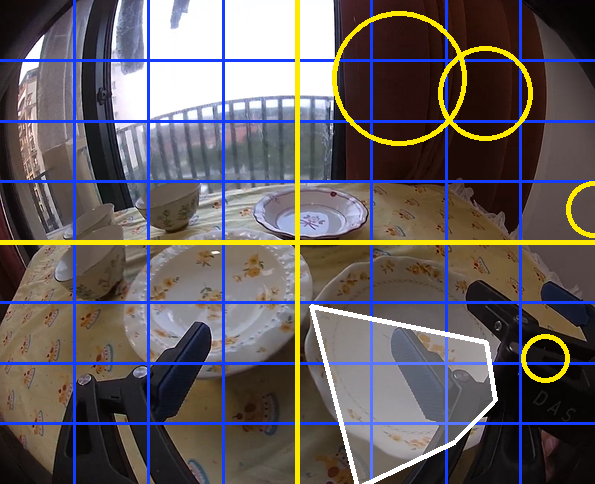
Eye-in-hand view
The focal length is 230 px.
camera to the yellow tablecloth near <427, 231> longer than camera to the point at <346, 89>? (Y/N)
N
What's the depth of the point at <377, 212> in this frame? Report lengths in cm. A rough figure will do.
40 centimeters
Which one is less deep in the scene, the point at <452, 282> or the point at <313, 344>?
the point at <313, 344>
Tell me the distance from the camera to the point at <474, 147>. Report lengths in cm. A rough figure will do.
42 centimeters
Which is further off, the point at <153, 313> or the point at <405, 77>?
the point at <405, 77>
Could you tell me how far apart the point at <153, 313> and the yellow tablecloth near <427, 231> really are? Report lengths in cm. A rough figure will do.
42 centimeters
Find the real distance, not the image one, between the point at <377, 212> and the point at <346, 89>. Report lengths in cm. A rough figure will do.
31 centimeters
